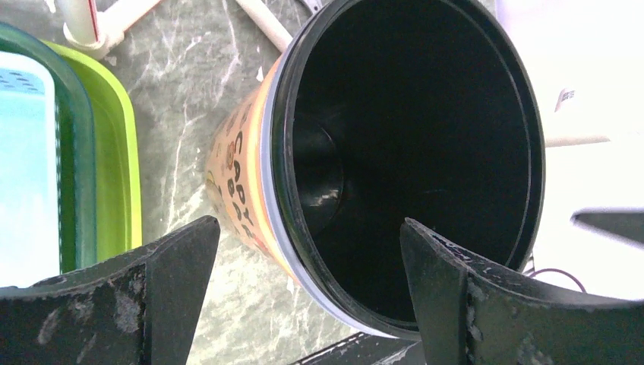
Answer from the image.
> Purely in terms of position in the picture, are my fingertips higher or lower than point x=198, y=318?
higher
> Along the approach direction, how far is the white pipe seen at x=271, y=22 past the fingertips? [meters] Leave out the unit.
0.368
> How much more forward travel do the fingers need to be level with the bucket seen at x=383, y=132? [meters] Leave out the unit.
0.216
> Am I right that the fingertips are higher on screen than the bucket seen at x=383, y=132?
no
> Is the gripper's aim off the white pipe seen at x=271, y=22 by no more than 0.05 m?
no
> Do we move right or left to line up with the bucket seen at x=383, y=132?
right
